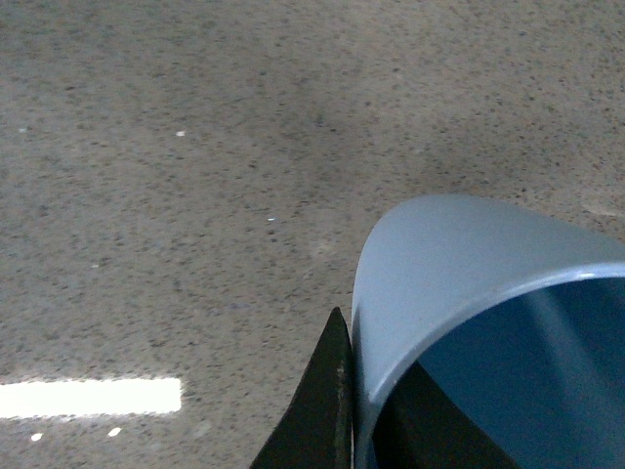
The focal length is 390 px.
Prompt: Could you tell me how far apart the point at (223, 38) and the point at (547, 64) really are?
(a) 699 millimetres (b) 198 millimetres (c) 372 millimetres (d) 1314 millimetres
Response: b

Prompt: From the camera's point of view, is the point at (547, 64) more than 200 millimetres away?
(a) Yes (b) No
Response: a

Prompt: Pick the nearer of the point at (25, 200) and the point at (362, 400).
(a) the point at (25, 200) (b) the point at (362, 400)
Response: b

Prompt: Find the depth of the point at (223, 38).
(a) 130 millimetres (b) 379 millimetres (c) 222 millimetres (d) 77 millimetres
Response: c

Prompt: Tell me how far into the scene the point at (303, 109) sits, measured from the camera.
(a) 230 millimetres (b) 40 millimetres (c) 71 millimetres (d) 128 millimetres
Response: a

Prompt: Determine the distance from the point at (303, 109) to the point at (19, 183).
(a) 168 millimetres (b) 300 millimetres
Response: a

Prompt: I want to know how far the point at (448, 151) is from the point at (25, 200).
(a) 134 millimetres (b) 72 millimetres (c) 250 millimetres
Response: c

